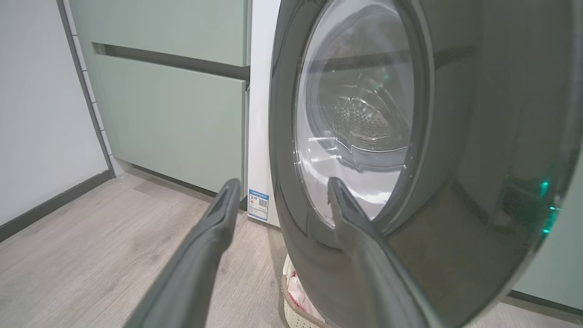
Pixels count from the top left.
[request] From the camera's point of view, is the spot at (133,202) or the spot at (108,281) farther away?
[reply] the spot at (133,202)
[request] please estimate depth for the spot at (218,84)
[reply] approximately 547mm
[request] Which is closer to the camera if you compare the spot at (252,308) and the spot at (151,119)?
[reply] the spot at (252,308)
